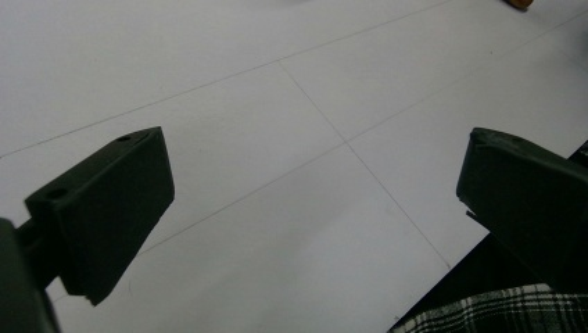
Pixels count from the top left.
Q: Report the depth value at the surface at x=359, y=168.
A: 214 millimeters.
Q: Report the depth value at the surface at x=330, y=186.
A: 203 millimeters.
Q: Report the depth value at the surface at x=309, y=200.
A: 195 millimeters.
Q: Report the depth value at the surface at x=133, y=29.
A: 240 millimeters.
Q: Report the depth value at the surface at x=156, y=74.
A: 223 millimeters.
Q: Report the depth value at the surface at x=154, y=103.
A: 210 millimeters.
